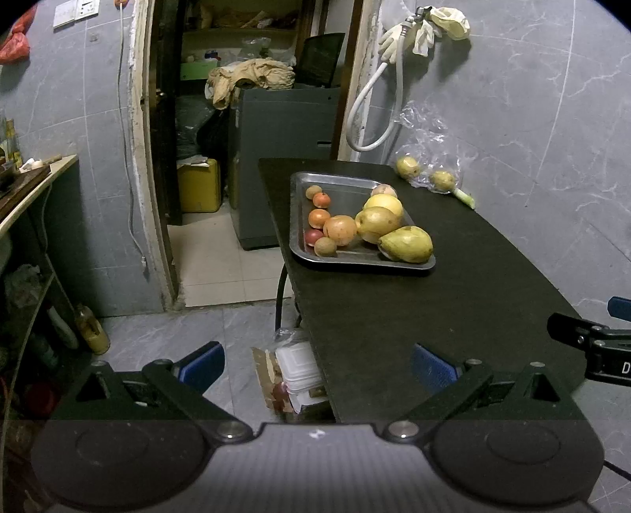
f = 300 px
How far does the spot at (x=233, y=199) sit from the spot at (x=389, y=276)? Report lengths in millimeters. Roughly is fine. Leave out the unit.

1410

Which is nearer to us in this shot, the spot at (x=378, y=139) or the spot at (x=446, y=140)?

spot at (x=446, y=140)

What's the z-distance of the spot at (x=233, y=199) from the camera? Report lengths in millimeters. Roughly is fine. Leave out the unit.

1584

